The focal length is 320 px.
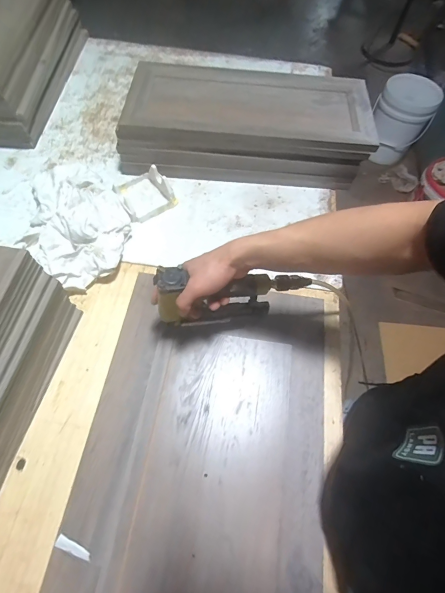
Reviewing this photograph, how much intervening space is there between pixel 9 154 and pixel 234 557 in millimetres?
948

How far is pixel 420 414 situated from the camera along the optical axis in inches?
13.16

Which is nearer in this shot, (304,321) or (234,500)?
(234,500)

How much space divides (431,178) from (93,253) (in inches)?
62.84

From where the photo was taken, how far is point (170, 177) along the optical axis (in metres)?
0.770

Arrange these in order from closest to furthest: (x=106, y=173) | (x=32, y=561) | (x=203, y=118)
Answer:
(x=32, y=561) < (x=203, y=118) < (x=106, y=173)

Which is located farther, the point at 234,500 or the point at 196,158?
the point at 196,158

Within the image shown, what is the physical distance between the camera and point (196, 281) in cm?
43.3

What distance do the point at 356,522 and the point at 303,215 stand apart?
0.579 m

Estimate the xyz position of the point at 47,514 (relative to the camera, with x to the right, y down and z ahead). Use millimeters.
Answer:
(-251, 311, 463)

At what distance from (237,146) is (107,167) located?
32.3 cm

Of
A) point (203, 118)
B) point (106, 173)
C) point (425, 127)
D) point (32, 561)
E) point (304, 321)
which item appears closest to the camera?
point (32, 561)

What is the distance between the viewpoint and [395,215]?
0.351 m

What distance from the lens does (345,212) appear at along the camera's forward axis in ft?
1.243

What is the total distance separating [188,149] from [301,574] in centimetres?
76.8

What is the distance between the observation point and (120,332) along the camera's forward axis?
60.0 cm

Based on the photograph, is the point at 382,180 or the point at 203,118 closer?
the point at 203,118

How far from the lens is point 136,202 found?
2.411 ft

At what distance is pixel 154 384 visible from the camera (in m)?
0.528

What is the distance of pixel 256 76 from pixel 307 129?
20.8 centimetres

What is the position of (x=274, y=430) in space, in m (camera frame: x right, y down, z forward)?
(0.082, 0.211, 0.509)

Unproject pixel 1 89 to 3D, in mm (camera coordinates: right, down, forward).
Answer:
(-466, -436, 682)

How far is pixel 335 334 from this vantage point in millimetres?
607
